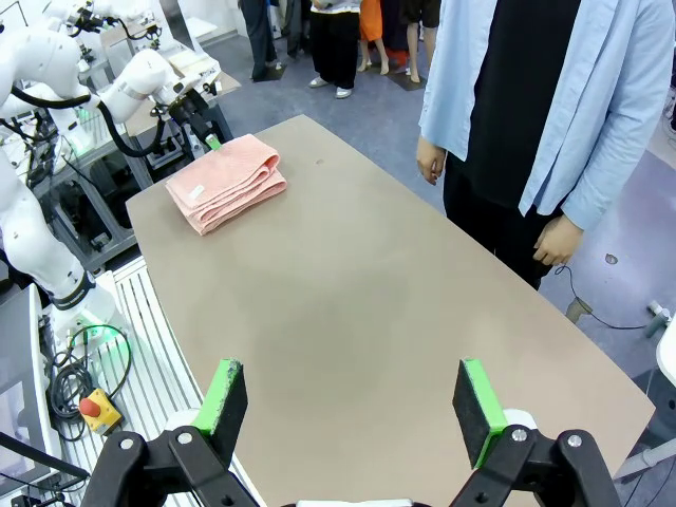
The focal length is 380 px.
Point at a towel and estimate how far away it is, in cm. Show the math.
Pixel: (227, 183)
Edges: (179, 209), (278, 154)
Span in pixels = √((278 − 179)² + (209 − 154)²) = 113 px
Physical span ≈ 27.0 cm
Distance = focal length × physical span ÷ span in pixels = 380 × 27.0 ÷ 113 = 90.8 cm
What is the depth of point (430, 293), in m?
0.677
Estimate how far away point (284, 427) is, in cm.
54.6
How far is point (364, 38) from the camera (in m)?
2.986
